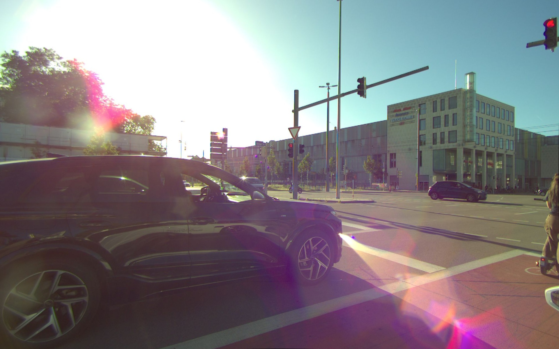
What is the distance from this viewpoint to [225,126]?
33410mm

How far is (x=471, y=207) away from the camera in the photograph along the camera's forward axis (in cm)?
1482

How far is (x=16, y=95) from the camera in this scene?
4563cm

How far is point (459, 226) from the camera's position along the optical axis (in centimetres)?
875

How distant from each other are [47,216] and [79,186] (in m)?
0.36

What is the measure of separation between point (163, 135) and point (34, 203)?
50.2 meters

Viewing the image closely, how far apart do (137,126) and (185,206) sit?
7392 cm

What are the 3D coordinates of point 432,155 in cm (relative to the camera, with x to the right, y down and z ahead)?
(3396, -454, 6447)

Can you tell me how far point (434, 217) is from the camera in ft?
34.7

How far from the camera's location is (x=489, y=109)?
6733 cm

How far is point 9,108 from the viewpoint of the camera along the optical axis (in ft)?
159

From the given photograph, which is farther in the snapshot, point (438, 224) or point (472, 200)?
point (472, 200)

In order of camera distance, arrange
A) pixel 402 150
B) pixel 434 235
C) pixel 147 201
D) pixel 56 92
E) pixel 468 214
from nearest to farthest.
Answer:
pixel 147 201 → pixel 434 235 → pixel 468 214 → pixel 56 92 → pixel 402 150

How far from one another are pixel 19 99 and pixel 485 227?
62.3 meters

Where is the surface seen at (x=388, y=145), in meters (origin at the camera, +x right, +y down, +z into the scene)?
(27.30, -7.58, 73.34)

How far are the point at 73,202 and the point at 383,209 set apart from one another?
39.7 feet

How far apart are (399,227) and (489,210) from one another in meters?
8.09

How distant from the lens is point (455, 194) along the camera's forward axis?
22.1m

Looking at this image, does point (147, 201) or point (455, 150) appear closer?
point (147, 201)

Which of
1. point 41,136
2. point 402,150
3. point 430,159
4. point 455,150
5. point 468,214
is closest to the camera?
point 468,214

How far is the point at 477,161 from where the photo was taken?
64745 millimetres

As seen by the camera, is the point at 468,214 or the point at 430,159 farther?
the point at 430,159

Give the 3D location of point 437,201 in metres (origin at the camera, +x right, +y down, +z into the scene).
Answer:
(10.31, 1.56, 19.00)
